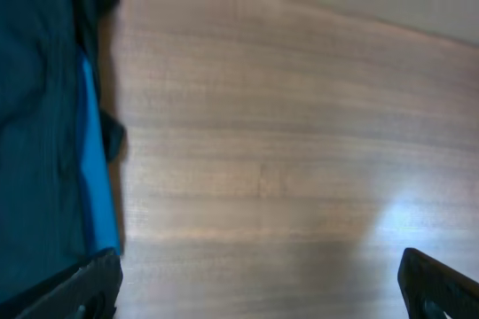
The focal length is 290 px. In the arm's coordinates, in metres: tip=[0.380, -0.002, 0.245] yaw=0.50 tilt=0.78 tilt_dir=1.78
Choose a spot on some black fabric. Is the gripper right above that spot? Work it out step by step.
Black fabric: pixel (32, 30)
Where the gripper would land: (200, 248)
Offset right in the image ≈ -0.181 m
Offset up in the image ≈ 0.204 m
Image right, in the arm's axes = (cos(yaw), sin(yaw)) = (cos(0.50), sin(0.50)) = (0.878, 0.479)
Image up, in the arm's axes = (-sin(yaw), cos(yaw)) = (-0.479, 0.878)
Move = offset right · image right + offset up · image up = -0.181 · (0.878, 0.479) + 0.204 · (-0.479, 0.878) = (-0.257, 0.092) m
Target = tip + move = (0.380, -0.002) + (-0.257, 0.092) = (0.123, 0.090) m
Length of the move = √((-0.257)² + 0.092²) = 0.273 m
Lined up (within 0.02 m)? 0.273 ≥ 0.02, so no
